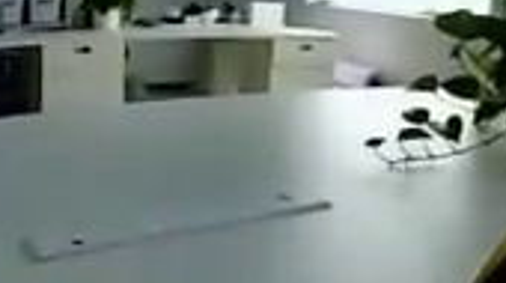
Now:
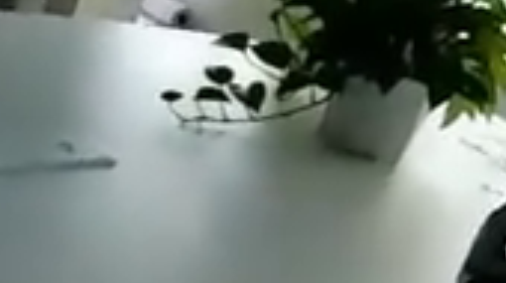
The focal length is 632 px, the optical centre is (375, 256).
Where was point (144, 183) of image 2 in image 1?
[361, 217]
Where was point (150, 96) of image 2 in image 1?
[355, 146]
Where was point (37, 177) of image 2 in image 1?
[259, 225]
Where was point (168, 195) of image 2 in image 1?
[384, 225]
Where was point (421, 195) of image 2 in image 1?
out of view
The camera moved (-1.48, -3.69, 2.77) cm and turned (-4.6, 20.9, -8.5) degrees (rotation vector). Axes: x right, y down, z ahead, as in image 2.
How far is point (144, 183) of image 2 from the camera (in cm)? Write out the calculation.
Match in image 1: (361, 217)
Lens distortion: too large to triangulate
Estimated depth ~ 52.6 cm
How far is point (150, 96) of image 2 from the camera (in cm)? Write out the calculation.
Match in image 1: (355, 146)
Lens distortion: too large to triangulate
Estimated depth ~ 75.7 cm
